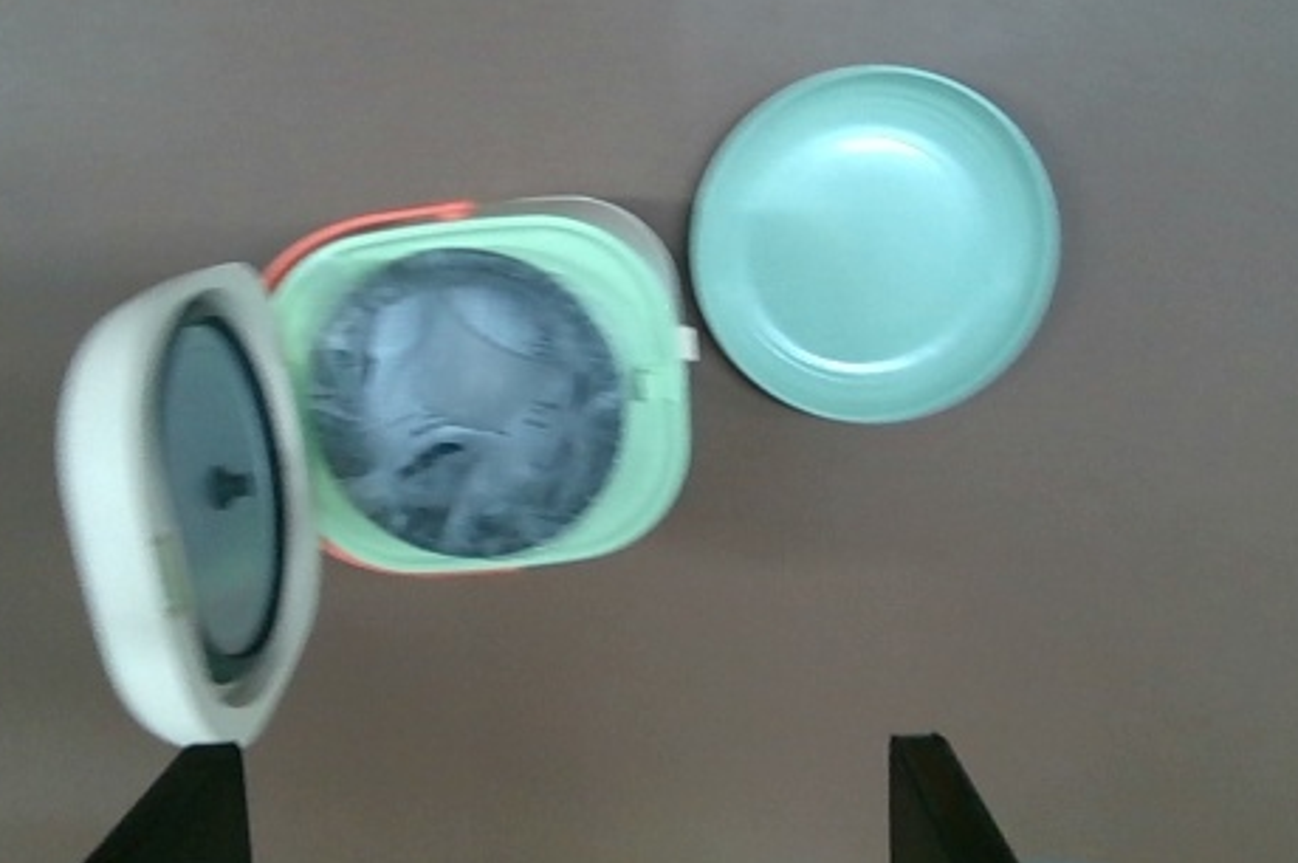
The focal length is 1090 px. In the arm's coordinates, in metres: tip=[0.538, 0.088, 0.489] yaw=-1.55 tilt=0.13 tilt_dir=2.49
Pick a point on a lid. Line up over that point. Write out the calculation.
Lid: at (179, 435)
Going straight down, the gripper lands at: (701, 252)
Gap right in the picture ≈ -0.181 m
Gap up in the picture ≈ -0.028 m
Picture right, in the arm's axes = (cos(yaw), sin(yaw)) = (cos(-1.55), sin(-1.55)) = (0.021, -1.000)
Picture up, in the arm's axes = (-sin(yaw), cos(yaw)) = (1.000, 0.021)
Move = gap right × picture right + gap up × picture up = -0.181 × (0.021, -1.000) + (-0.028) × (1.000, 0.021) = (-0.032, 0.180) m
Goal = tip + move = (0.538, 0.088) + (-0.032, 0.180) = (0.506, 0.268) m
Distance to move = √((-0.032)² + 0.180²) = 0.183 m
Lined up already (within 0.02 m)? 0.183 ≥ 0.02, so no
